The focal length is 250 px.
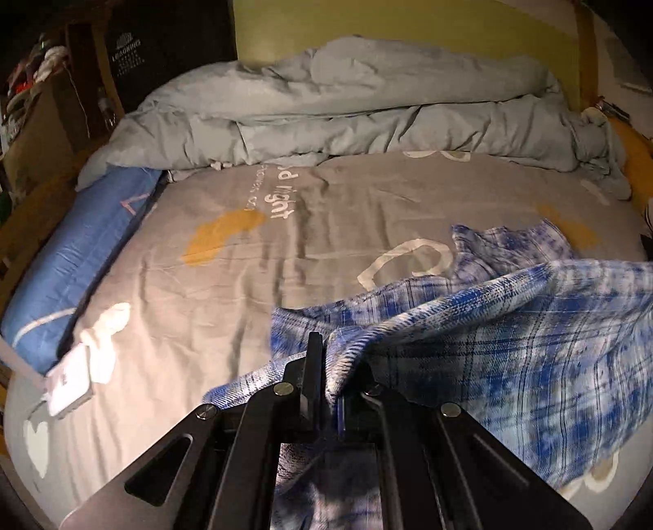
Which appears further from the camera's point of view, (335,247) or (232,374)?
(335,247)

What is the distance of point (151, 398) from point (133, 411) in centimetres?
3.2

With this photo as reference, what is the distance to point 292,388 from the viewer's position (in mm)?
73

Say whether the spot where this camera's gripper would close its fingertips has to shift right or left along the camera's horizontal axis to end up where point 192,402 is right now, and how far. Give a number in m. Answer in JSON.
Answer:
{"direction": "left", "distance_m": 0.124}

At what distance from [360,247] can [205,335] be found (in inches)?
8.30

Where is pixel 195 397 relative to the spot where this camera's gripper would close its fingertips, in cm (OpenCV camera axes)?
(-12.2, 8.0, 6.2)

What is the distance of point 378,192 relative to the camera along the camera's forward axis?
38.9 centimetres

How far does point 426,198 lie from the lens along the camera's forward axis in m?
0.36

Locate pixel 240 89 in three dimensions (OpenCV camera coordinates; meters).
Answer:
(-0.174, -0.383, 0.392)

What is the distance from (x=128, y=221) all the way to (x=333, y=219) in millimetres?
449

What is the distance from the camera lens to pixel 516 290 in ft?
0.34

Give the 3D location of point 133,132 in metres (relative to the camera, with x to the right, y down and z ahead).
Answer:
(-0.499, -0.370, 0.427)

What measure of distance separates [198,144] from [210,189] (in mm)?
141

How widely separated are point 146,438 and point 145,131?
0.66 meters

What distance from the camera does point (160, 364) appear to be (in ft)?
0.71

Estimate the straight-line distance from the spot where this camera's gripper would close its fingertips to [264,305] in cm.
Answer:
14.3

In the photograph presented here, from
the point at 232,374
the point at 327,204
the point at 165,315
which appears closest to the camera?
the point at 232,374

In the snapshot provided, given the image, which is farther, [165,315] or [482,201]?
[482,201]

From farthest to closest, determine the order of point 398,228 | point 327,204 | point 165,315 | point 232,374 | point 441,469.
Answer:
point 327,204
point 398,228
point 165,315
point 232,374
point 441,469

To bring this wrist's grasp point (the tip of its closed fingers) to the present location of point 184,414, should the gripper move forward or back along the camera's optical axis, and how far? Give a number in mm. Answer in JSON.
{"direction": "forward", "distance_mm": 50}

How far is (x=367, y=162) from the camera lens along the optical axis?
1.447 ft

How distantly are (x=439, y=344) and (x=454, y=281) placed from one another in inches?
5.23

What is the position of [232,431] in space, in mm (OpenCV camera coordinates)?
(-28, 47, 61)

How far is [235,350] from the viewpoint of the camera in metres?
0.23

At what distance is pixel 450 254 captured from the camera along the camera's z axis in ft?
0.91

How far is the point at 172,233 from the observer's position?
39.7cm

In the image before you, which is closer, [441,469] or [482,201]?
[441,469]
